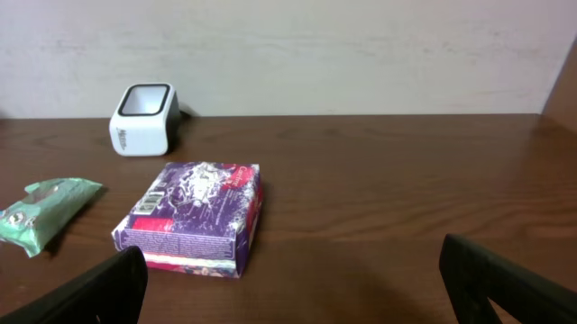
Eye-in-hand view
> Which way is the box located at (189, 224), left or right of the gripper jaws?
left
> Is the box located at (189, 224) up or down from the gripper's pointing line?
down
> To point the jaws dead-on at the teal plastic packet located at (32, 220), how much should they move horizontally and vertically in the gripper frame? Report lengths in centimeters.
left by 25cm / down by 10cm
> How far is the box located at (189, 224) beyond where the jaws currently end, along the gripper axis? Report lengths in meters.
~0.14m
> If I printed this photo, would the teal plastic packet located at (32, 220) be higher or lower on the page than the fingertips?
higher
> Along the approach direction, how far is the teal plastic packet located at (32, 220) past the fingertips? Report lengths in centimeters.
~16cm
